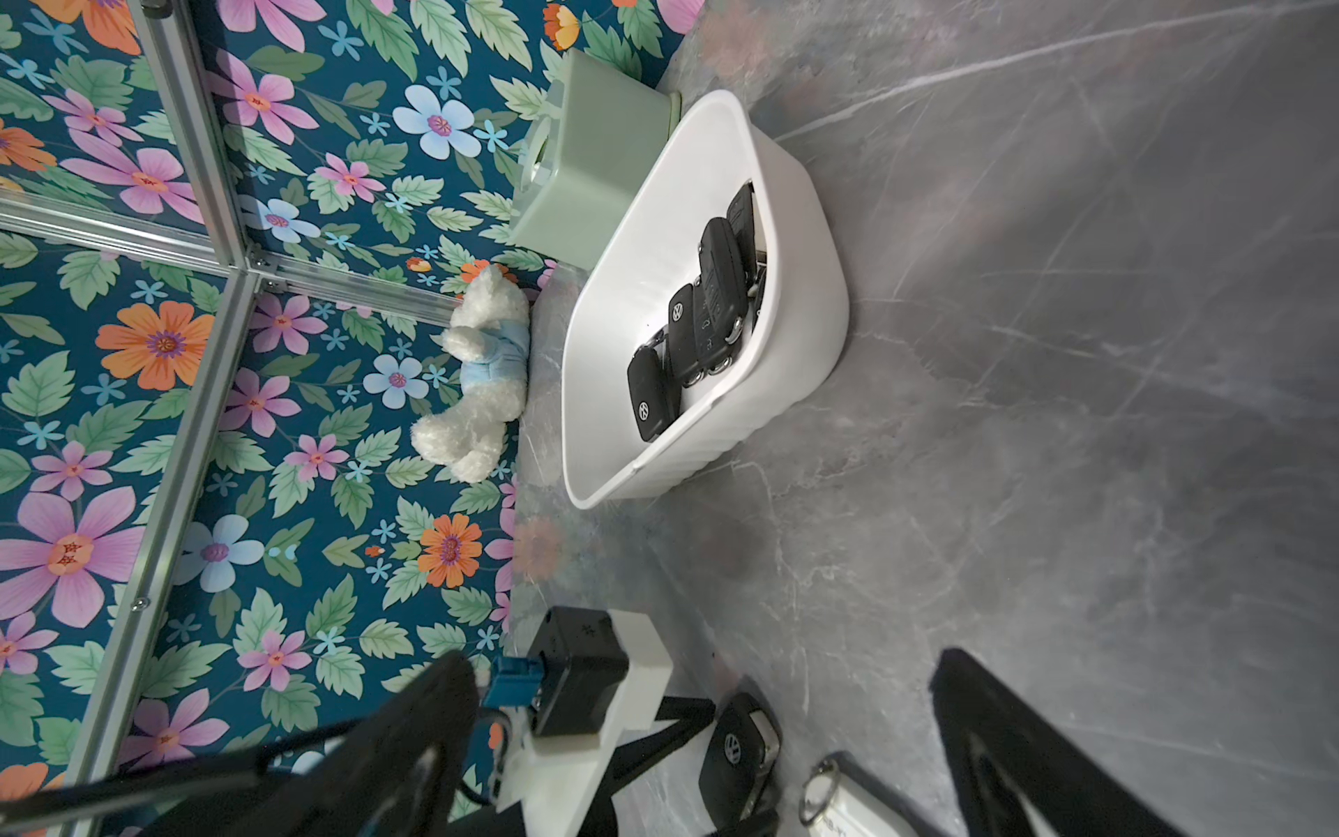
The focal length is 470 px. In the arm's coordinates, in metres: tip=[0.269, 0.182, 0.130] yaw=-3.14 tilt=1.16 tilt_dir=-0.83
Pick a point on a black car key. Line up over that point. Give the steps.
Black car key: pixel (681, 341)
Where the gripper would land: (1000, 630)
Offset right in the image ≈ -0.168 m
Offset up in the image ≈ 0.154 m
Image right, in the arm's axes = (cos(yaw), sin(yaw)) = (cos(-3.14), sin(-3.14)) = (-1.000, -0.002)
Image up, in the arm's axes = (-sin(yaw), cos(yaw)) = (0.002, -1.000)
Move = offset right · image right + offset up · image up = -0.168 · (-1.000, -0.002) + 0.154 · (0.002, -1.000) = (0.168, -0.154) m
Goal = tip + move = (0.269, 0.182) + (0.168, -0.154) = (0.437, 0.028) m
Distance to move = √(0.168² + (-0.154)²) = 0.228 m
Lined up already (within 0.02 m)? 0.228 ≥ 0.02, so no
